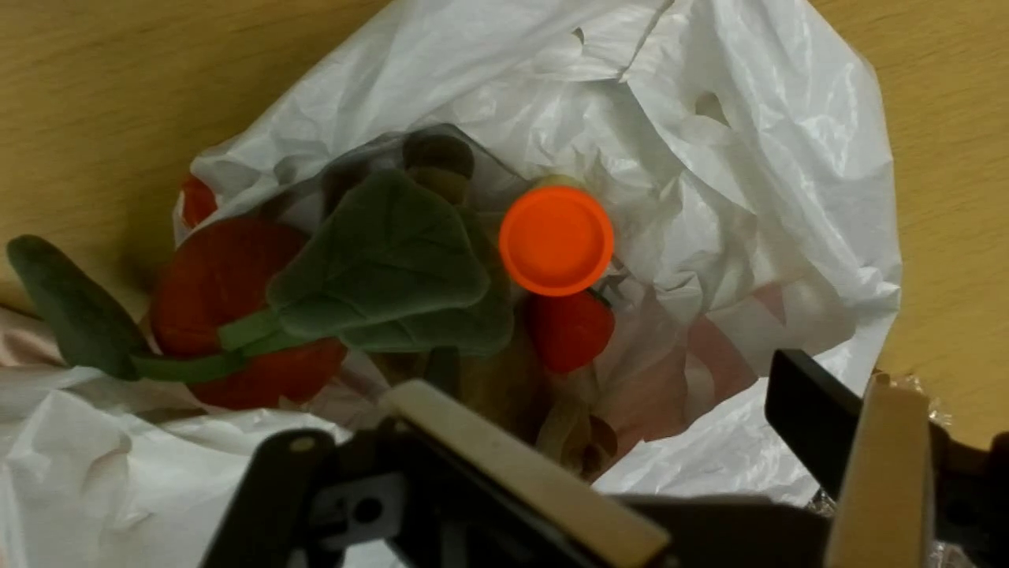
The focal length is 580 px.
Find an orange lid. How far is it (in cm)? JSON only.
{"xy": [555, 239], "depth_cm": 25.9}
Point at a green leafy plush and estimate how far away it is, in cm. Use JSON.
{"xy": [387, 267], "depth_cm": 21.3}
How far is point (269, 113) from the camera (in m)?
0.225
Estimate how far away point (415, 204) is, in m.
0.222
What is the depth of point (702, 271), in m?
0.290
